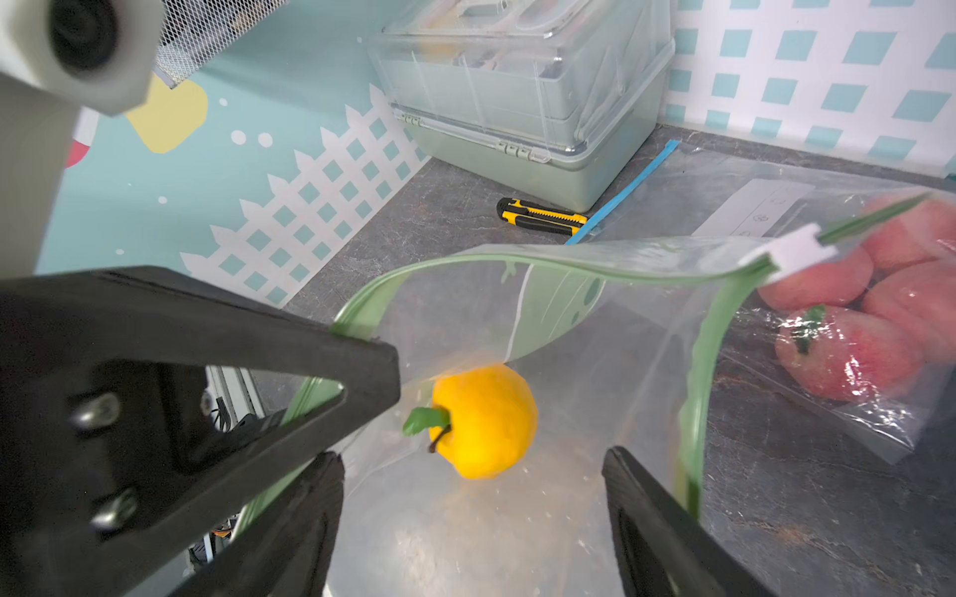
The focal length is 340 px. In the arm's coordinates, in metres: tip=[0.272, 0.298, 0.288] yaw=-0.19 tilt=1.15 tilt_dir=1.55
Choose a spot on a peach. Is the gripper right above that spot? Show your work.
Peach: at (848, 353)
Spot straight below the gripper: (579, 539)
Offset right in the picture ≈ 0.221 m
Offset up in the picture ≈ 0.103 m
Picture right, in the arm's axes = (cos(yaw), sin(yaw)) = (cos(-0.19), sin(-0.19)) = (0.982, -0.189)
Picture up, in the arm's axes = (-sin(yaw), cos(yaw)) = (0.189, 0.982)
Move = offset right * picture right + offset up * picture up = 0.221 * (0.982, -0.189) + 0.103 * (0.189, 0.982) = (0.236, 0.059) m
Target = tip + move = (0.272, 0.298) + (0.236, 0.059) = (0.508, 0.357) m
Length of the move = sqrt(0.236^2 + 0.059^2) = 0.243 m
Lined up (within 0.02 m)? 0.243 >= 0.02, so no
